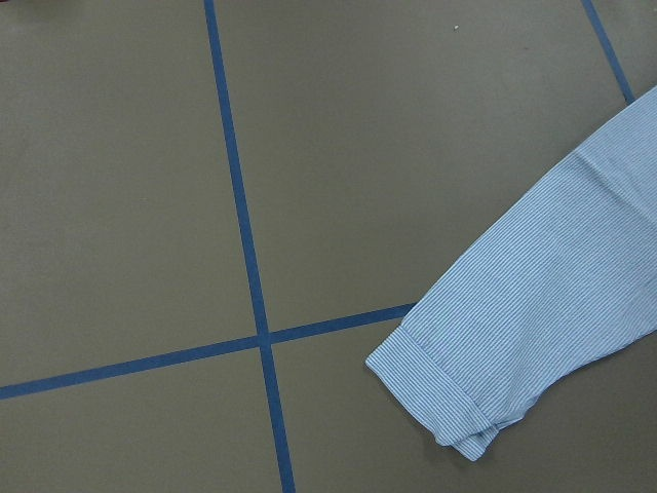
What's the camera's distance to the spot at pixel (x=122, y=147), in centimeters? around 45.2 centimeters
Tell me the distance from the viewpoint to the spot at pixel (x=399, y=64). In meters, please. around 0.485 meters
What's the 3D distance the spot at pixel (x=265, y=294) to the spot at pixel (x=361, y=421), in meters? around 0.133 meters
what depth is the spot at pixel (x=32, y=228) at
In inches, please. around 16.8 inches
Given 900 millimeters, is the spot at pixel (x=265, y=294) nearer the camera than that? yes
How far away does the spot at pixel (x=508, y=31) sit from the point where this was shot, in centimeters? around 50.0 centimeters
